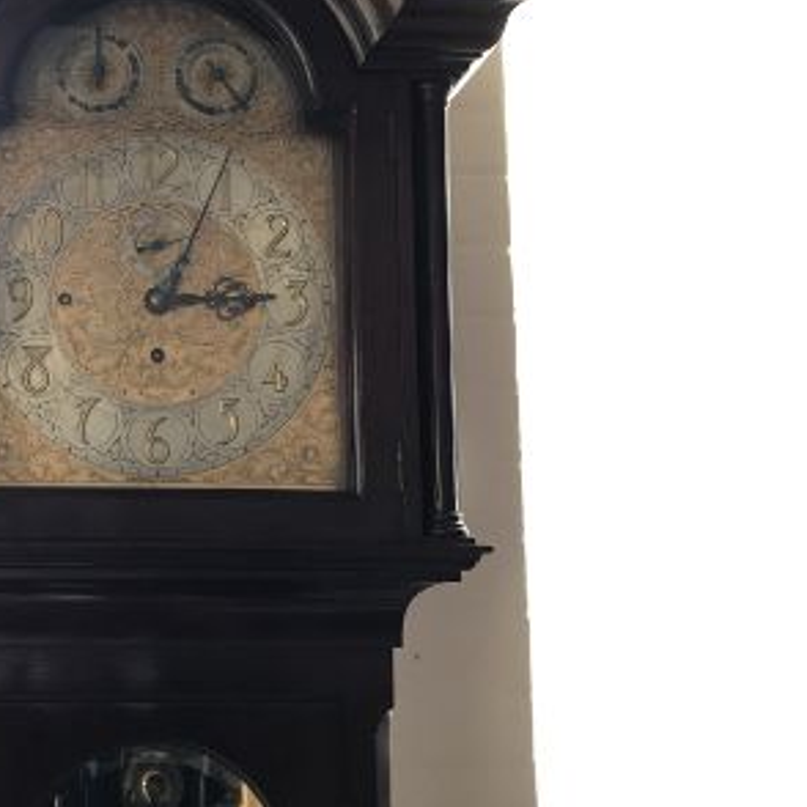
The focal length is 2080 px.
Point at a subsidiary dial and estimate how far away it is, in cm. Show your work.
Position in the image: (100, 72)
Edges: (67, 100), (127, 42)
Span in the image = sqrt((127 - 67)**2 + (100 - 42)**2) = 83 px
Real span ~ 7.4 cm
Distance = focal length * real span / span in the image = 2080 * 7.4 / 83 = 185.4 cm
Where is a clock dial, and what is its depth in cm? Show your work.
Position in the image: (155, 273)
Edges: (155, 4), (155, 481)
Span in the image = 481 - 4 = 477 px
Real span ~ 41.6 cm
Distance = focal length * real span / span in the image = 2080 * 41.6 / 477 = 181.4 cm
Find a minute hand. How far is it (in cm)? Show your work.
Position in the image: (185, 256)
Edges: (155, 311), (229, 149)
Span in the image = sqrt((229 - 155)**2 + (311 - 149)**2) = 178 px
Real span ~ 15.5 cm
Distance = focal length * real span / span in the image = 2080 * 15.5 / 178 = 181.1 cm
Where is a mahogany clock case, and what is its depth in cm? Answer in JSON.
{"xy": [344, 94], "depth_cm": 182.4}
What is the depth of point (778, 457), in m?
1.595
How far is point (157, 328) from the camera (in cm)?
180.3
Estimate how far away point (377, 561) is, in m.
1.752
